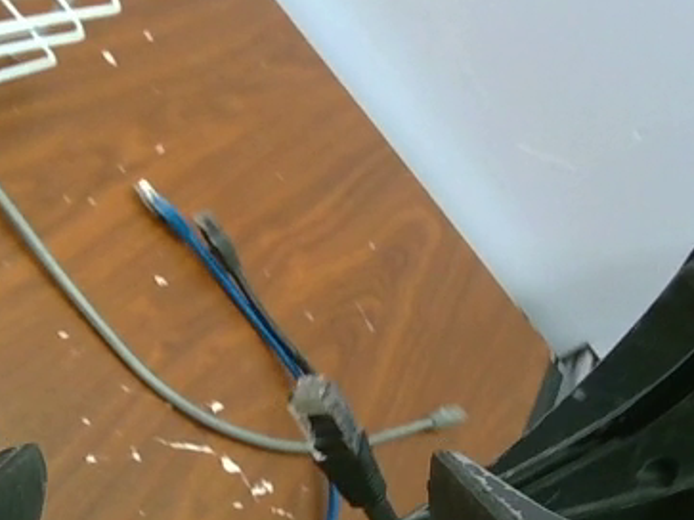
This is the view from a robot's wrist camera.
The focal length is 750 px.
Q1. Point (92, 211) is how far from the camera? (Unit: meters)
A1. 0.432

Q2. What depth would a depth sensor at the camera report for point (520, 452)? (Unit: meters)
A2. 0.221

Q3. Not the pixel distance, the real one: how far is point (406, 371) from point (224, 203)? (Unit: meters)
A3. 0.187

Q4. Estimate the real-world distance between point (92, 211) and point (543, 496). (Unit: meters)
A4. 0.317

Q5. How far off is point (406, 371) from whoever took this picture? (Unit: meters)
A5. 0.573

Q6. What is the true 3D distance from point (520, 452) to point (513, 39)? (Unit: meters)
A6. 0.593

